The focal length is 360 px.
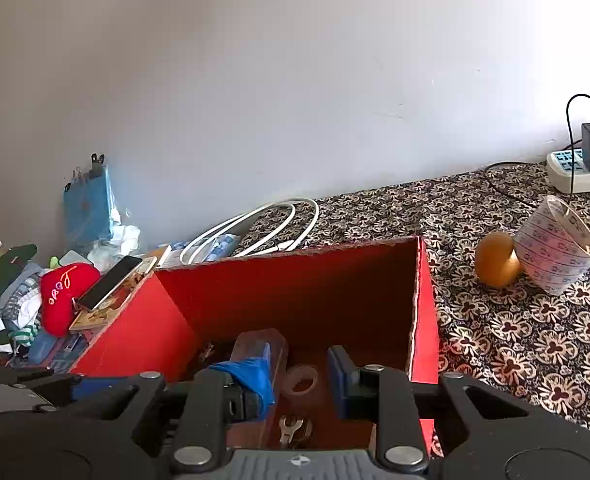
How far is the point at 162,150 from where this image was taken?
29.96 inches

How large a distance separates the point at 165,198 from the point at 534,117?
0.797 metres

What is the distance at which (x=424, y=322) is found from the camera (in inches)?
8.60

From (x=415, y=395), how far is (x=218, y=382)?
5.1 cm

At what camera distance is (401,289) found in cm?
28.5

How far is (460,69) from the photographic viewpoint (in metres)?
0.501

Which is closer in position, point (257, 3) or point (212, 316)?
point (212, 316)

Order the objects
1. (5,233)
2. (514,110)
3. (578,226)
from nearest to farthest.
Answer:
(578,226) < (514,110) < (5,233)

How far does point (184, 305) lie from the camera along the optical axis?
394 millimetres

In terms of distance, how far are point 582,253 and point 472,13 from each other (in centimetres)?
42.3

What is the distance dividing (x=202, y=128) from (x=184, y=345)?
1.544ft

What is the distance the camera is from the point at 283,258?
31.1 centimetres

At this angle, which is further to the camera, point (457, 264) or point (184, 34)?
point (184, 34)

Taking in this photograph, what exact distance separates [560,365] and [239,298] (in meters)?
0.312

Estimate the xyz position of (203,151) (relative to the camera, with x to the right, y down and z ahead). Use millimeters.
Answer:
(-192, -189, 734)

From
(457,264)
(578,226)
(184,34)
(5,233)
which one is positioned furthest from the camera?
(5,233)

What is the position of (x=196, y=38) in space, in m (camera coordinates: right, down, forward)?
(-0.191, -0.392, 0.605)

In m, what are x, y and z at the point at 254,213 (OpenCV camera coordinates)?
(-0.085, -0.056, 0.756)

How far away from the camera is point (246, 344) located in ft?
1.116

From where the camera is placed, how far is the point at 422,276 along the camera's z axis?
0.759 ft

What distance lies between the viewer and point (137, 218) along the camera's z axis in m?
0.886

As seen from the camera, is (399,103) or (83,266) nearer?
(399,103)

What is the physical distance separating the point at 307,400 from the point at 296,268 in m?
0.119
